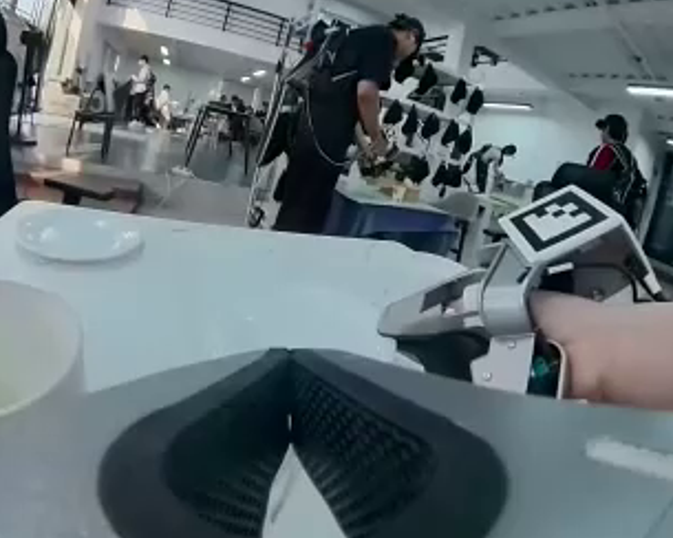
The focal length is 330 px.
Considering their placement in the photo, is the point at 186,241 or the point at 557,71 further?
the point at 557,71

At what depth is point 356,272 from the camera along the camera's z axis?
510 millimetres

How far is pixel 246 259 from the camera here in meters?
0.442

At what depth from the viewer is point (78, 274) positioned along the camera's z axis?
0.278m

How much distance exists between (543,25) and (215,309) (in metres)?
4.405

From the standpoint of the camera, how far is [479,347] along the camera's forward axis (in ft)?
0.744

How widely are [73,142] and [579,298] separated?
12.176ft

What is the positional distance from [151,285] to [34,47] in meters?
3.739

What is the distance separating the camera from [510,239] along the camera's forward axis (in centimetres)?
22.2

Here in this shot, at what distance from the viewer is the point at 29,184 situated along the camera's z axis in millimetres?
1850

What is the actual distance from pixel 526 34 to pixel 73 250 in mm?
4585

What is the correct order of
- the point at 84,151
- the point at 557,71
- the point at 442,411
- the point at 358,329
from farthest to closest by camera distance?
the point at 557,71 > the point at 84,151 > the point at 358,329 > the point at 442,411

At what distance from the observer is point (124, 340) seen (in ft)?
0.765

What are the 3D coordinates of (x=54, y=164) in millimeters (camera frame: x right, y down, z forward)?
(-2371, -775, 2117)

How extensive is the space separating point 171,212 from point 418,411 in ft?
9.399

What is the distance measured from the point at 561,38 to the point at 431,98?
2.100 meters

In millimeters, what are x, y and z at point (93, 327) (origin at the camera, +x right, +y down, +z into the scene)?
(-188, 56, 229)

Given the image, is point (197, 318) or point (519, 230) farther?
point (197, 318)

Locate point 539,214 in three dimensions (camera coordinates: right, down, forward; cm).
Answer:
(14.4, -3.2, 22.3)

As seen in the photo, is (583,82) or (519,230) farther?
(583,82)

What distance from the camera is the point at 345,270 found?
0.507 m

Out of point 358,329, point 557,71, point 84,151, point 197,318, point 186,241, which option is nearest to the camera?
point 197,318

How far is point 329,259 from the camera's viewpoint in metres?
0.531
